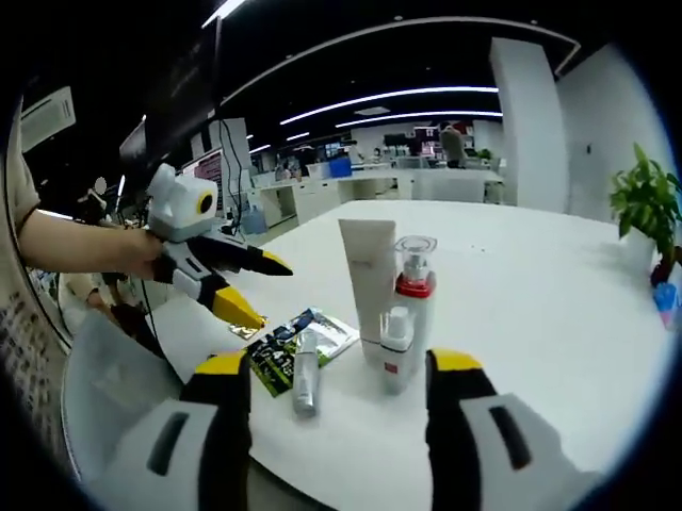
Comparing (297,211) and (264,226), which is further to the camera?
(264,226)

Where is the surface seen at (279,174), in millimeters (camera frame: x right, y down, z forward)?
(-1073, -1472, 3853)

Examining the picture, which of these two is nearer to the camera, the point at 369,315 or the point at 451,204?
the point at 369,315

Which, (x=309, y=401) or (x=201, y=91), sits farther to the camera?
(x=201, y=91)

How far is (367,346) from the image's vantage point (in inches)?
10.77

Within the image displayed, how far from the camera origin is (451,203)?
0.953 metres

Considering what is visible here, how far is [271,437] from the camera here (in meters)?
0.178

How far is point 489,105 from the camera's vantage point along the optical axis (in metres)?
3.560

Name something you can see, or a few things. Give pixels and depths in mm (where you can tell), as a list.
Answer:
- potted plant (645, 197)
- small tube (306, 378): 226 mm
- white tube (370, 282): 233 mm
- red collar (413, 293): 199 mm
- small clear-capped bottle (396, 346)

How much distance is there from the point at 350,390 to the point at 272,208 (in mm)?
3907

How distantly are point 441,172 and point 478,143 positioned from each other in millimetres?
4724

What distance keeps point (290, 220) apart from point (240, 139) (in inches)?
90.79

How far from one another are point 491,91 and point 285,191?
15.439ft

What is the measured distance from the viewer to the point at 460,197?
107.1 cm

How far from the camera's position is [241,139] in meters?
4.181

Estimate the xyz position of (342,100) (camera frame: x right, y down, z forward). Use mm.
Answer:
(107, -3457, 4188)

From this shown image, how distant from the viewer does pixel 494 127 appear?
3.742 m

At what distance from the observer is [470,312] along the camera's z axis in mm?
314
